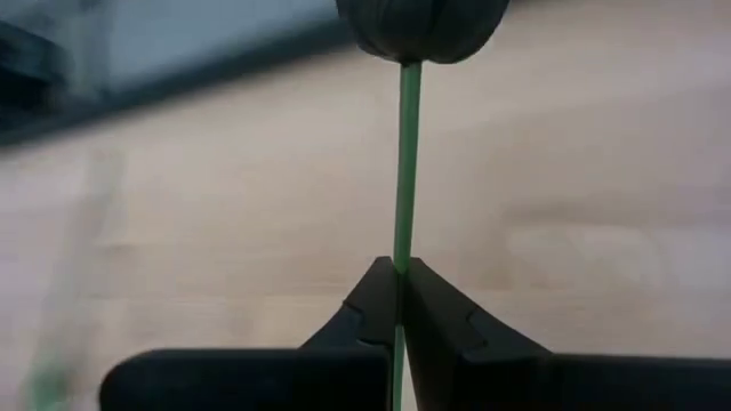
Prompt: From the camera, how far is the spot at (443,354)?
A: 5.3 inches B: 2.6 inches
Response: B

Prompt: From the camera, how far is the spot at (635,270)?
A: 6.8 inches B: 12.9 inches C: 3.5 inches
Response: A

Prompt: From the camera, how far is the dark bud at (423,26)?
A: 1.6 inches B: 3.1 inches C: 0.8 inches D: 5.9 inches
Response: B

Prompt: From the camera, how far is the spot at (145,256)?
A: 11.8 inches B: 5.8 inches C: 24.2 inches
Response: A

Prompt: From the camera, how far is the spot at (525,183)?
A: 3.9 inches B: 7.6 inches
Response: B

